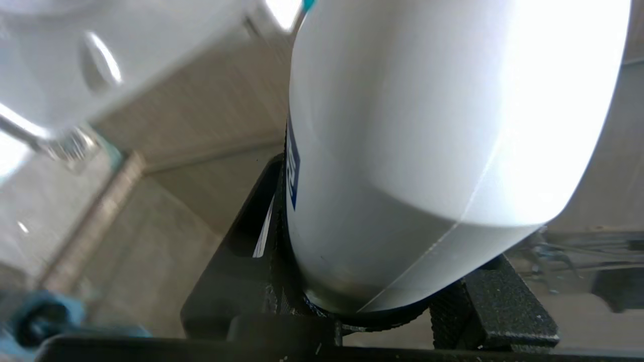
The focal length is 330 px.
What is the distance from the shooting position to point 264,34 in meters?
0.250

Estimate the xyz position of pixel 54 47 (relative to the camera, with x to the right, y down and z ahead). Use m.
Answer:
(-0.215, -0.107, 0.254)

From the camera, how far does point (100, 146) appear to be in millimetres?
338

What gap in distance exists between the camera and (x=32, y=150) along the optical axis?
0.344m

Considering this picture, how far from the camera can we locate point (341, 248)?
0.061 m

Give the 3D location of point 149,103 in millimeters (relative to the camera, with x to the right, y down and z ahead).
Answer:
(-161, -72, 296)

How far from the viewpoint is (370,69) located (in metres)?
0.048

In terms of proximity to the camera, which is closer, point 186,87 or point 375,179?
point 375,179

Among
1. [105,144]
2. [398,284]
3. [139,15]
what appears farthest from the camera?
[105,144]

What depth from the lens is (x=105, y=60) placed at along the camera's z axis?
260mm

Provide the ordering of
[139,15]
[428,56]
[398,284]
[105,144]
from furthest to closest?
1. [105,144]
2. [139,15]
3. [398,284]
4. [428,56]

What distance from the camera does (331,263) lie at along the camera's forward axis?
67 mm

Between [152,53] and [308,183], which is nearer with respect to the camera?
[308,183]

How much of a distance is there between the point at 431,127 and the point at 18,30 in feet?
1.125

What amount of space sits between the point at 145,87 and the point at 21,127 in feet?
0.490

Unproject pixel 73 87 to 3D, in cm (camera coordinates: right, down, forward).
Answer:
(-21.9, -8.2, 27.9)

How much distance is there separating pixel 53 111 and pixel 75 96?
3.5 centimetres

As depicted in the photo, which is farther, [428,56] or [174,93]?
[174,93]

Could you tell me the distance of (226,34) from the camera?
9.74 inches

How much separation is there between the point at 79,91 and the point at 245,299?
12.24 inches

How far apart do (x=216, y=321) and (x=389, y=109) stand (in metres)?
0.052

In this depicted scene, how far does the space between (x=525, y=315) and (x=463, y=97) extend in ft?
0.177

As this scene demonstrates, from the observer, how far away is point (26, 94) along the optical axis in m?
0.284
